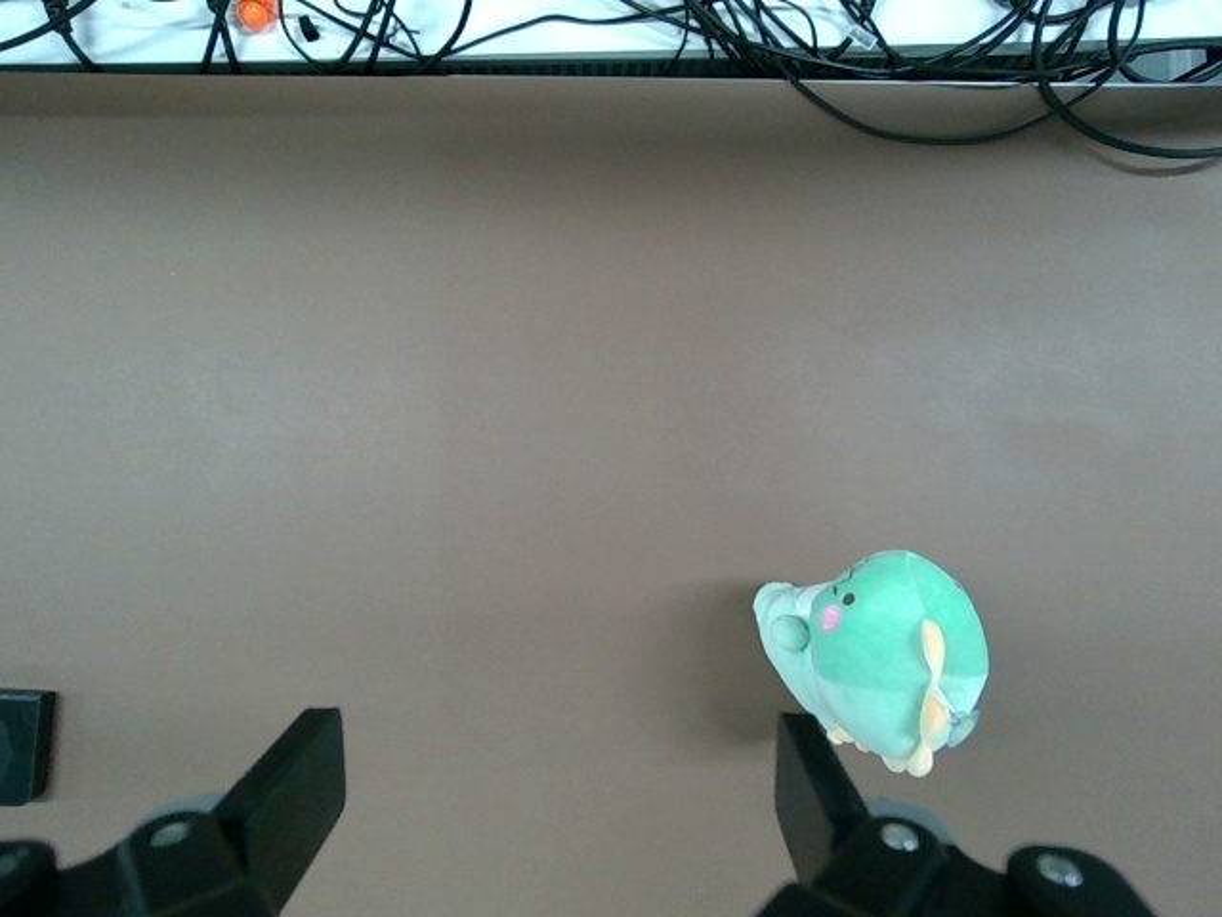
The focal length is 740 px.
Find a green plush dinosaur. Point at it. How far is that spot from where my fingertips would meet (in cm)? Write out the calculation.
Where the fingertips would meet: at (567, 730), depth ~ 16.4 cm
Green plush dinosaur: at (881, 648), depth ~ 42.6 cm
Ahead = object depth - fingertip depth = 42.6 - 16.4 = 26.2 cm
Right of the fingertips ~ 16.4 cm
Down from the fingertips ~ 4.8 cm
Total distance = sqrt(ahead**2 + right**2 + down**2) = sqrt(26.2**2 + 16.4**2 + 4.8**2) = 31.3 cm
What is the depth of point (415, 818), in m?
0.582
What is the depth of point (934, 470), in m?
0.606
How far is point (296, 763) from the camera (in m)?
0.128
